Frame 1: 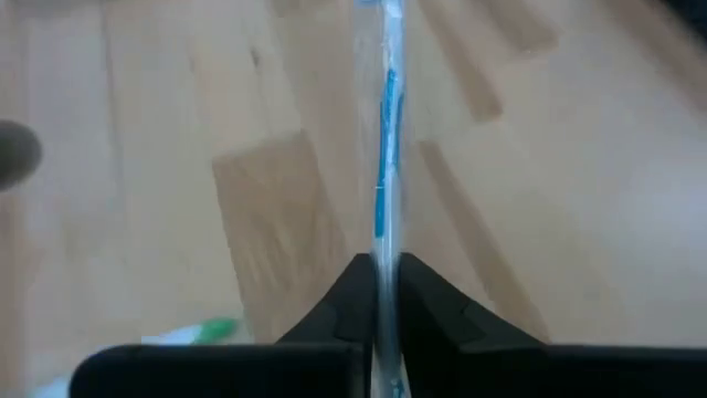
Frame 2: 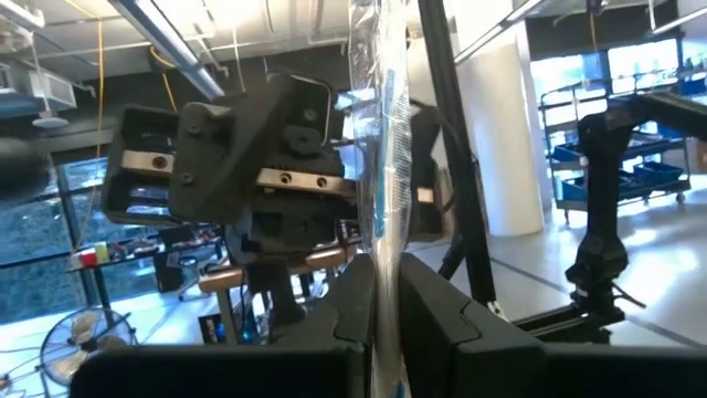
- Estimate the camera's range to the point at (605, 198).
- Approximately 62cm
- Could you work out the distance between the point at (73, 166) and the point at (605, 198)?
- Approximately 529cm
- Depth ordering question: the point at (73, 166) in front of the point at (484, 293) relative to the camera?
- No
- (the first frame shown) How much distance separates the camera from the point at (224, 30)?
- Approximately 19cm
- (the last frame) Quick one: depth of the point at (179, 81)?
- Approximately 439cm
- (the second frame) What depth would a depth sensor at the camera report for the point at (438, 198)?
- Approximately 23cm
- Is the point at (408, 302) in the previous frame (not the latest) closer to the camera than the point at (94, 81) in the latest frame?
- Yes
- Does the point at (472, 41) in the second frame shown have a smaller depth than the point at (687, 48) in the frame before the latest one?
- No
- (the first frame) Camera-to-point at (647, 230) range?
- Approximately 14cm
